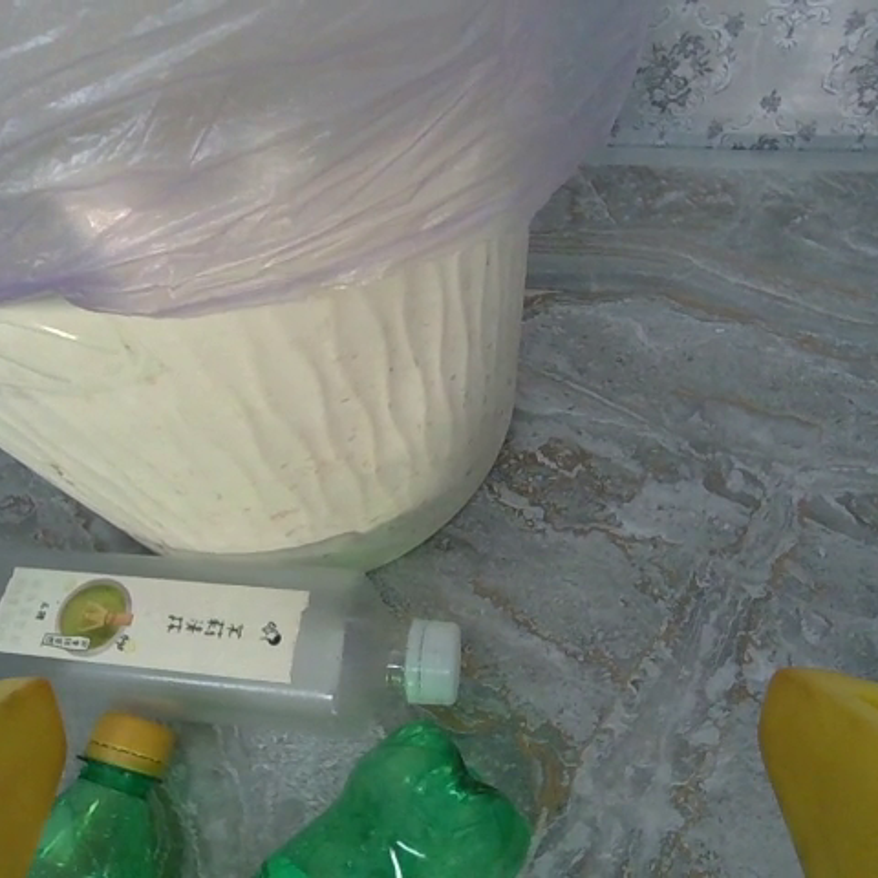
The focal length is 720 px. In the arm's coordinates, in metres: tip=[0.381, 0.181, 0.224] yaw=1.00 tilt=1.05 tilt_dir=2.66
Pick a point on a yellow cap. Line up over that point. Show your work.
Yellow cap: at (128, 741)
Spot straight below the gripper: (493, 834)
Gap right in the image ≈ -0.128 m
Gap up in the image ≈ 0.032 m
Image right, in the arm's axes = (cos(yaw), sin(yaw)) = (cos(1.00), sin(1.00)) = (0.540, 0.841)
Image up, in the arm's axes = (-sin(yaw), cos(yaw)) = (-0.841, 0.540)
Move = gap right * image right + gap up * image up = -0.128 * (0.540, 0.841) + 0.032 * (-0.841, 0.540) = (-0.096, -0.090) m
New position = tip + move = (0.381, 0.181) + (-0.096, -0.090) = (0.285, 0.091) m
Length of the move = sqrt((-0.096)^2 + (-0.090)^2) = 0.132 m
Lined up before moving (within 0.02 m)? 0.132 >= 0.02, so no
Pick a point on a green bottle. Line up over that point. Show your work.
Green bottle: at (412, 814)
Spot straight below the gripper: (493, 834)
Gap right in the image ≈ -0.023 m
Gap up in the image ≈ 0.005 m
Image right, in the arm's axes = (cos(yaw), sin(yaw)) = (cos(1.00), sin(1.00)) = (0.540, 0.841)
Image up, in the arm's axes = (-sin(yaw), cos(yaw)) = (-0.841, 0.540)
Move = gap right * image right + gap up * image up = -0.023 * (0.540, 0.841) + 0.005 * (-0.841, 0.540) = (-0.017, -0.017) m
New position = tip + move = (0.381, 0.181) + (-0.017, -0.017) = (0.364, 0.164) m
Length of the move = sqrt((-0.017)^2 + (-0.017)^2) = 0.024 m
Lined up before moving (within 0.02 m)? 0.024 >= 0.02, so no
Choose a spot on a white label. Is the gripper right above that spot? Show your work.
White label: at (233, 631)
Spot straight below the gripper: (493, 834)
Gap right in the image ≈ -0.086 m
Gap up in the image ≈ 0.065 m
Image right, in the arm's axes = (cos(yaw), sin(yaw)) = (cos(1.00), sin(1.00)) = (0.540, 0.841)
Image up, in the arm's axes = (-sin(yaw), cos(yaw)) = (-0.841, 0.540)
Move = gap right * image right + gap up * image up = -0.086 * (0.540, 0.841) + 0.065 * (-0.841, 0.540) = (-0.101, -0.037) m
New position = tip + move = (0.381, 0.181) + (-0.101, -0.037) = (0.280, 0.144) m
Length of the move = sqrt((-0.101)^2 + (-0.037)^2) = 0.108 m
Lined up (within 0.02 m)? 0.108 >= 0.02, so no
